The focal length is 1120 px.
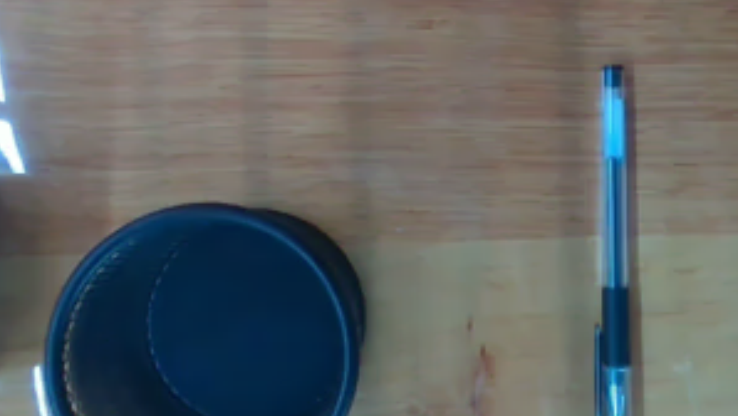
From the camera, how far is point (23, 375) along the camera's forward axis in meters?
0.42

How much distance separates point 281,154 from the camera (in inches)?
16.27

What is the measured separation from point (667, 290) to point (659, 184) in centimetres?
3.9

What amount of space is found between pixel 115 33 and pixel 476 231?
0.493ft

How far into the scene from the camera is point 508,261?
0.41 m

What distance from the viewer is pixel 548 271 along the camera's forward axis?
0.41 meters

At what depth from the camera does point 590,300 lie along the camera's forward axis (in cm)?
40.6

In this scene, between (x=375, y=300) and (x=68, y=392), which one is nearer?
(x=68, y=392)

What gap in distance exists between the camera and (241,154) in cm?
41.4

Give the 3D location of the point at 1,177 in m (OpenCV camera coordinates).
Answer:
(-0.133, -0.012, 0.421)

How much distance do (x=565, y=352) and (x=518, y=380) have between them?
2.0 centimetres

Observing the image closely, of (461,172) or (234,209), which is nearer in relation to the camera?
(234,209)

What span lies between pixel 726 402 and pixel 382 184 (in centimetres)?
15.0

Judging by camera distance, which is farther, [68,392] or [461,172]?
[461,172]

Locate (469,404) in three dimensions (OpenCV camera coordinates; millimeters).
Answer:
(37, 72, 410)

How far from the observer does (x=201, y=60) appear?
1.360ft

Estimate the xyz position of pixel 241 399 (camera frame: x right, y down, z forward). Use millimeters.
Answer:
(-45, 69, 411)

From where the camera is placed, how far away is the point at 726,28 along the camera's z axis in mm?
399

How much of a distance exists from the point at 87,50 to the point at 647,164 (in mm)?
208

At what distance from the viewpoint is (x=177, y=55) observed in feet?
1.36

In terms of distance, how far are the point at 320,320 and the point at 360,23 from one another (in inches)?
4.29
